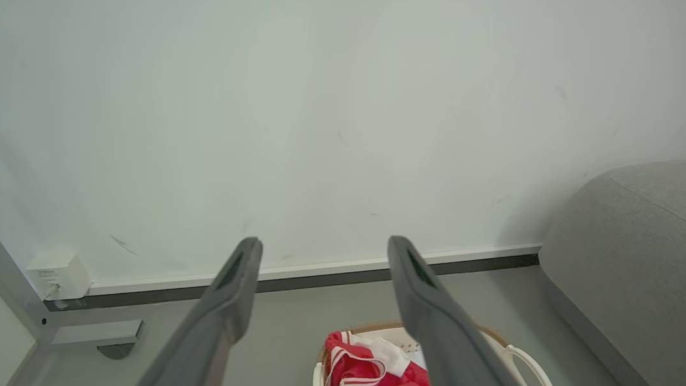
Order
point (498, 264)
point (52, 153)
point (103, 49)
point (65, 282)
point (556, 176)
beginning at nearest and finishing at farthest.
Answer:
point (103, 49), point (52, 153), point (65, 282), point (556, 176), point (498, 264)

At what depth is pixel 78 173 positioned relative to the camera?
21.26 inches

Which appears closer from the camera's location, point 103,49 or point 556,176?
point 103,49

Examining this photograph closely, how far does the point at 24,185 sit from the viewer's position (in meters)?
0.530

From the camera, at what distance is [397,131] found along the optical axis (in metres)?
0.615

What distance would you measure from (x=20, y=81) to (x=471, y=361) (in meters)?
0.707

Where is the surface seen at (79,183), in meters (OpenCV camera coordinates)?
(-0.496, -0.021, 0.548)

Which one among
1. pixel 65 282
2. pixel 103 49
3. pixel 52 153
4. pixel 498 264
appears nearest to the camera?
pixel 103 49

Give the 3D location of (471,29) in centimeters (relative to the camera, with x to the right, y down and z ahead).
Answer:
(21.1, -26.9, 55.4)

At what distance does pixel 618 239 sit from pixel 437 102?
0.369 meters

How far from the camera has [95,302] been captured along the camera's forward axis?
65.8 centimetres

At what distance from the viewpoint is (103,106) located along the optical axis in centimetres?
50.1

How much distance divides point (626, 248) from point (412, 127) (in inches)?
15.49

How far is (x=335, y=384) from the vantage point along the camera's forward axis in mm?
416

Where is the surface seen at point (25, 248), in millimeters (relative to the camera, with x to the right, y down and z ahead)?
(-671, 113, 582)

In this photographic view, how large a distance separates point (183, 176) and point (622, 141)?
3.008 feet

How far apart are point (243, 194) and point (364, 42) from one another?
35.1 cm

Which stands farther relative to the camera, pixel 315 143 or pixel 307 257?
pixel 307 257

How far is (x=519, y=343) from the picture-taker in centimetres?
63.5

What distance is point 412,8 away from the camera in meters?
0.524

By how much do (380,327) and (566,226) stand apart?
415 mm

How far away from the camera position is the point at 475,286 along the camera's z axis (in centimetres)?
77.4

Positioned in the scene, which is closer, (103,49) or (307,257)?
(103,49)
